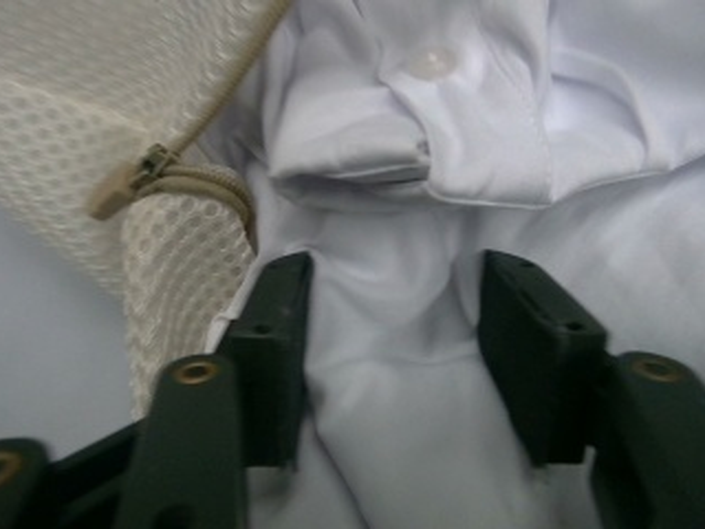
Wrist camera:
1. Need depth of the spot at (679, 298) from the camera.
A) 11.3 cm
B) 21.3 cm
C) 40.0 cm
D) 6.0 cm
A)
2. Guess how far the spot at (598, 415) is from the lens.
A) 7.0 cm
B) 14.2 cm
A)
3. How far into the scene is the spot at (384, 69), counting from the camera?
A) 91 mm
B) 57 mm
A)
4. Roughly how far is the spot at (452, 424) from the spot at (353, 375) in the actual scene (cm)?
2.1 cm.
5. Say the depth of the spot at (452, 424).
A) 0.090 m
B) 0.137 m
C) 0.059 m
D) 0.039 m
A)
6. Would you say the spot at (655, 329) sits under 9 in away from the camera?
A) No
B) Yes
B)
